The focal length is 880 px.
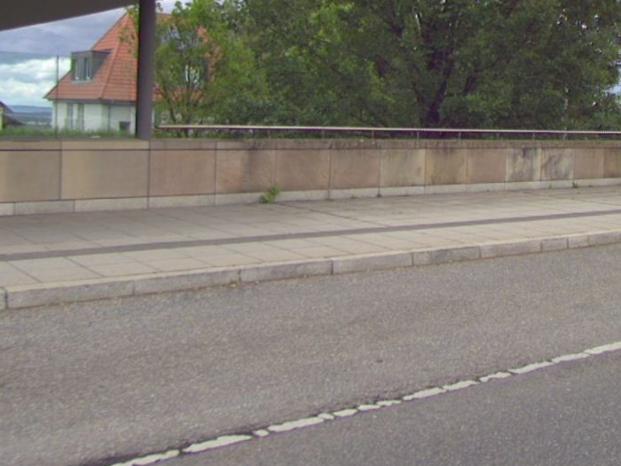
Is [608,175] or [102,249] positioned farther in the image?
[608,175]

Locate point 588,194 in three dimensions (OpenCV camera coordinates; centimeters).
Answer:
(482, -63, 1509)

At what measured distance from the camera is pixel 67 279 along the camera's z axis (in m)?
7.24

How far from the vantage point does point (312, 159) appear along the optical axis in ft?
44.0

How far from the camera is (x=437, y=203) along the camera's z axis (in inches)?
516

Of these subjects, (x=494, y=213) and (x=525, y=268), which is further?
(x=494, y=213)

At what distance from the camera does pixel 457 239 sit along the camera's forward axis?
9.82 m

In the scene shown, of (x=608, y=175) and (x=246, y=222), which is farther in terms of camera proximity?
(x=608, y=175)

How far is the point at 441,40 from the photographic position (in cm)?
2164

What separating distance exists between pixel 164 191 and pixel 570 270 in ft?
18.6

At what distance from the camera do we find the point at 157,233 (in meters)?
9.67

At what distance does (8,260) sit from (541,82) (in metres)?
17.3

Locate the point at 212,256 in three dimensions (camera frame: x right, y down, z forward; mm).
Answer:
(-895, 195, 8333)

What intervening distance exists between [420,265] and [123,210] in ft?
14.3

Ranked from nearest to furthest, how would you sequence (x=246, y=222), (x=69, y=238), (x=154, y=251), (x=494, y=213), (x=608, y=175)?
(x=154, y=251), (x=69, y=238), (x=246, y=222), (x=494, y=213), (x=608, y=175)

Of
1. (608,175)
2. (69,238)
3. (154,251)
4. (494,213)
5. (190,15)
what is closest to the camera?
(154,251)

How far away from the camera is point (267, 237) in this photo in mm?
9451

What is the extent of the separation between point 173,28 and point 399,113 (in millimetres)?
18092

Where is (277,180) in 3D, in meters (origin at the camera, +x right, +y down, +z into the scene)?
(-0.48, -0.76, 13.10)

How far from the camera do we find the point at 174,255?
8.36m

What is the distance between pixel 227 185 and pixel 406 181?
337 centimetres

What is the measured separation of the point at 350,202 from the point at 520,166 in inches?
183

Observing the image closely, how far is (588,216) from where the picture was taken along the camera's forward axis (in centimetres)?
1199
